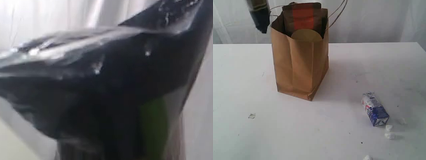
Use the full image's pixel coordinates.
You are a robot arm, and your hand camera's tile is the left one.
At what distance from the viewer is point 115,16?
40.11 inches

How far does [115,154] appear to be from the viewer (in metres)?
0.098

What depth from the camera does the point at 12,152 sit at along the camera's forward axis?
1.259 m

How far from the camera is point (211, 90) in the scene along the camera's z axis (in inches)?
29.80

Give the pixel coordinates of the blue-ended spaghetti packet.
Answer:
[110,70]

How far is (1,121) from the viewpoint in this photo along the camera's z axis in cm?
152.2

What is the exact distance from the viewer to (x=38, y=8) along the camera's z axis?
142.9 centimetres
